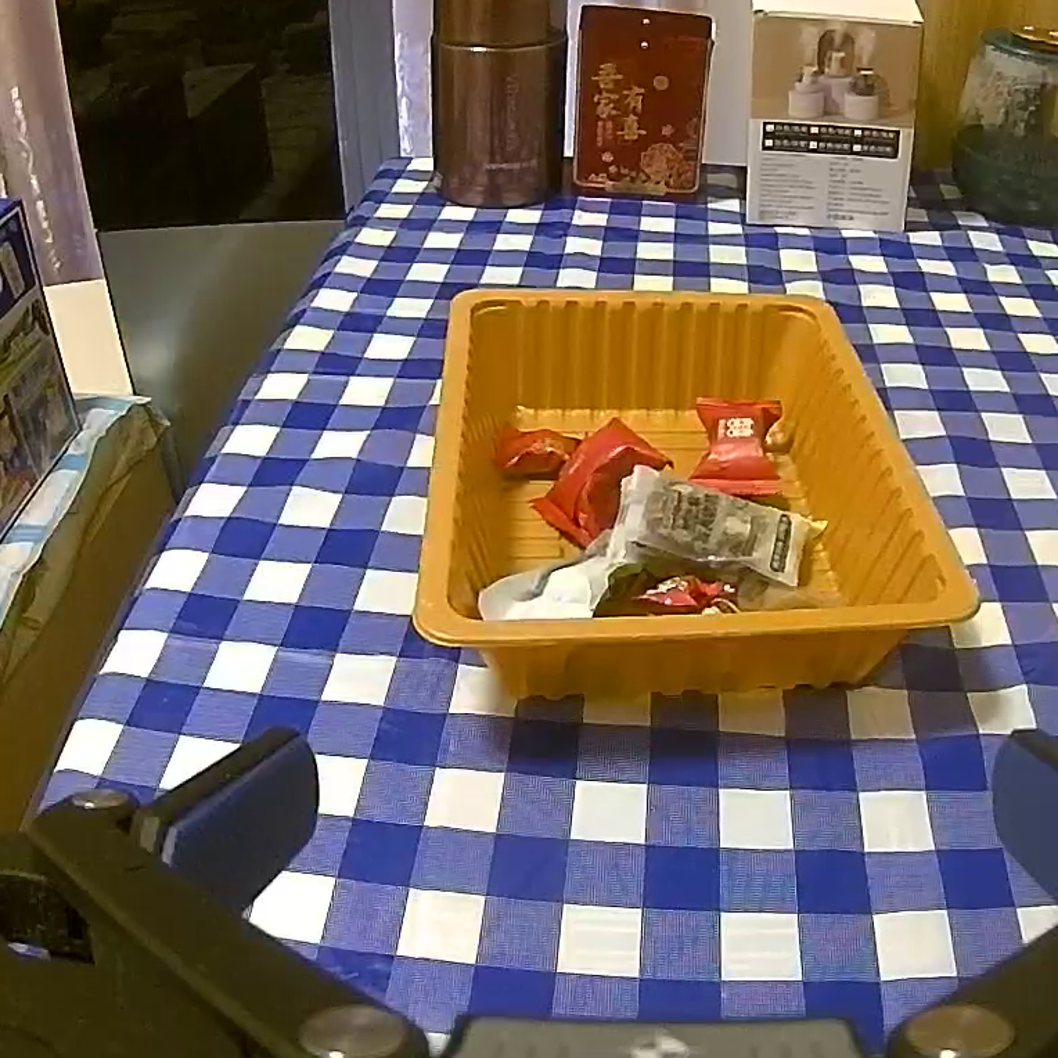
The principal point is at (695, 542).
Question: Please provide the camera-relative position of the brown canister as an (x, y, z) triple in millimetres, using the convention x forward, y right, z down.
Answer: [778, -124, -322]

